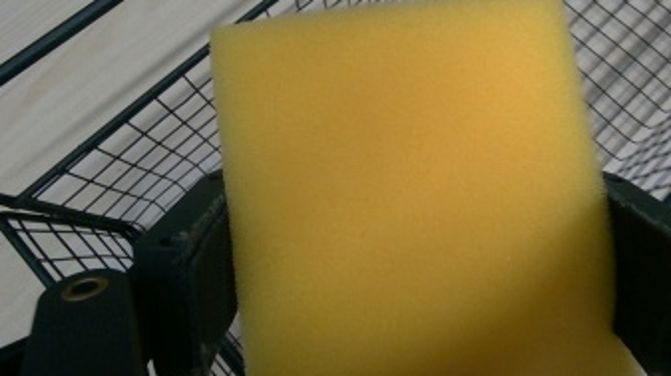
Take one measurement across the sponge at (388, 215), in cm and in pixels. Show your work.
Physical size ≈ 6.9 cm
Edge pixels: (234, 233), (602, 191)
Size in pixels = √((602 − 234)² + (233 − 191)²) = 370 px
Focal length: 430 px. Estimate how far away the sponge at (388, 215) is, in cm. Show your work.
Depth = focal length × physical size ÷ size in pixels = 430 × 6.9 ÷ 370 = 8.0 cm
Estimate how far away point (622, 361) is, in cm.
8.0
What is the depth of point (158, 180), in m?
0.201
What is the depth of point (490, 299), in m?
0.077
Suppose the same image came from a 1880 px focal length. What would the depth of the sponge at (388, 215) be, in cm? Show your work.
Depth = focal length × physical size ÷ size in pixels = 1880 × 6.9 ÷ 370 = 35.1 cm
